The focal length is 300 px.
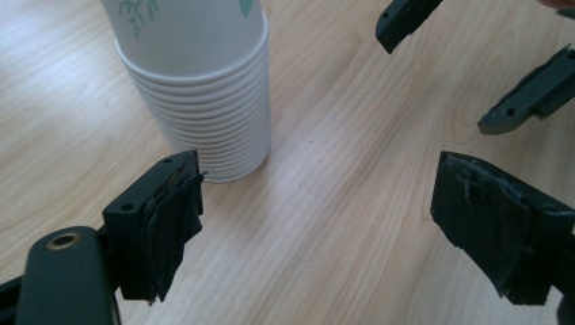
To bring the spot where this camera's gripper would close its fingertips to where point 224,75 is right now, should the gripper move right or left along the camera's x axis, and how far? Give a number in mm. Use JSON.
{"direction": "left", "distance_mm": 38}

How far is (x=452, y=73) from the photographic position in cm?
26.8

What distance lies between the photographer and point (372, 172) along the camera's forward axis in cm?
21.2

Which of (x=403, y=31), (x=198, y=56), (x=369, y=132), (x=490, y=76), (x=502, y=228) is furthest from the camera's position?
(x=490, y=76)

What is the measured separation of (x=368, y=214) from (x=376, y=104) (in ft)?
0.326

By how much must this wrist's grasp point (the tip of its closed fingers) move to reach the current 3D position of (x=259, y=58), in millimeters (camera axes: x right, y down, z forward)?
(-23, -52, 29)

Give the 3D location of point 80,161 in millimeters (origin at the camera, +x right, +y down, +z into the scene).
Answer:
(-149, -1, 211)

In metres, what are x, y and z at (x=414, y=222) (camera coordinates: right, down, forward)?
(0.084, 0.040, 0.193)

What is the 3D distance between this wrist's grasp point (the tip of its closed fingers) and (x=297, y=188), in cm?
9.4

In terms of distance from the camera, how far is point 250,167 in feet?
0.668

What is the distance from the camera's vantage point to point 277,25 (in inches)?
11.79

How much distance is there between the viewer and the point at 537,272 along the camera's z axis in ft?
0.217

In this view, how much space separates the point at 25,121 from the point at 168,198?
0.237m

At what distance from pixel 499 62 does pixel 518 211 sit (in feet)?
0.918

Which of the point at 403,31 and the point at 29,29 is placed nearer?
the point at 403,31

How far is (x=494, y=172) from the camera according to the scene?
7.6 cm

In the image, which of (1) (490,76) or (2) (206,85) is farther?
(1) (490,76)

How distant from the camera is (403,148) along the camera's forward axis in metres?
0.224

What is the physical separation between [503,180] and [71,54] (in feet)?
1.105

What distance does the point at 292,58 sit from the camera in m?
0.273

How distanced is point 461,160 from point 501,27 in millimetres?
315

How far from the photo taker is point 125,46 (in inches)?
4.83

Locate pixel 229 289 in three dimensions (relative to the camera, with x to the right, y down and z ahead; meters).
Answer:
(-0.033, 0.073, 0.170)

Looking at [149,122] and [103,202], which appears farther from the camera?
[149,122]

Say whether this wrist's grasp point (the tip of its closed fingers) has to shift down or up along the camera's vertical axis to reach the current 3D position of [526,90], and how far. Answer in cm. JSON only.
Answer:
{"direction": "up", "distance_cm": 3.1}

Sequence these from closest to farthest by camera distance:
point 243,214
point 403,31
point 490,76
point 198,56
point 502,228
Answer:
point 502,228, point 198,56, point 403,31, point 243,214, point 490,76

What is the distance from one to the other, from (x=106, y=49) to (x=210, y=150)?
189mm
